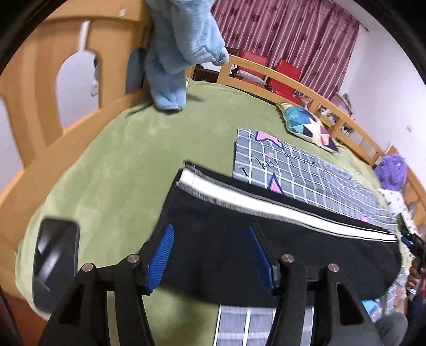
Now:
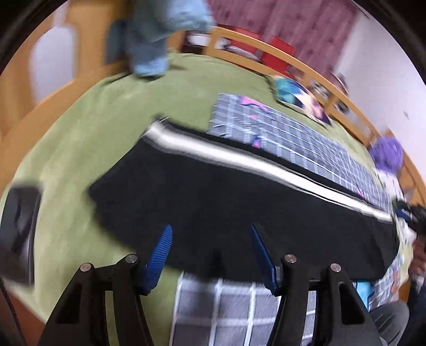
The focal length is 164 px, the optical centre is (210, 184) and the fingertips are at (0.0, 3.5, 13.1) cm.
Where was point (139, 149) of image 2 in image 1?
[176, 196]
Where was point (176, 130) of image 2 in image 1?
[206, 177]
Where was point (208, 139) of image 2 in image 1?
[235, 187]
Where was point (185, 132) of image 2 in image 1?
[214, 179]
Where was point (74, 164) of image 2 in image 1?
[109, 202]
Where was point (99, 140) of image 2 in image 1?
[132, 179]
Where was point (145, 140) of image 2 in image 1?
[180, 187]
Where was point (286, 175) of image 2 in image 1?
[301, 216]
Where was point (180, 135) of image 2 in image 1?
[209, 183]
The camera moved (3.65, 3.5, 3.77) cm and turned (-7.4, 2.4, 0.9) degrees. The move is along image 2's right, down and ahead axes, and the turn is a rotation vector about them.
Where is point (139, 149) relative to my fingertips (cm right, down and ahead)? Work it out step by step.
Match in image 1: (176, 196)
Lens distortion: too large to triangulate
Depth by eye ~ 21.2 cm
Right of the camera ~ -9.9 cm
Down from the camera ~ -4.9 cm
From the fingertips = (right, down, depth) - fingertips = (-9.9, -4.9, 21.2) - (0.0, 3.5, 13.1) = (-9.9, -8.4, 8.1) cm
Between the fingers? no
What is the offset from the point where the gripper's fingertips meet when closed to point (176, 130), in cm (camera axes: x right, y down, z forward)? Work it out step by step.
Match in image 1: (206, 177)
Lens distortion: small
Without the rotation = (206, 177) rotated by (7.4, -2.4, -0.9) degrees = (199, 156)
Shift in y = 156 - 130 = 26 px
Pixels from centre = 156 - 184 = -28 px
Depth = (focal length * move down - pixels from centre * move ahead) / shift = (164 * 3.5 - (-28) * 3.77) / 26 = (574 - (-105.56)) / 26 = 679.56 / 26 = 26.1 cm
Right of the camera ~ -5.7 cm
Down from the camera ~ -9.1 cm
From the fingertips = (right, down, depth) - fingertips = (-5.7, -9.1, 26.1) - (0.0, 3.5, 13.1) = (-5.7, -12.6, 13.0) cm
Between the fingers? no
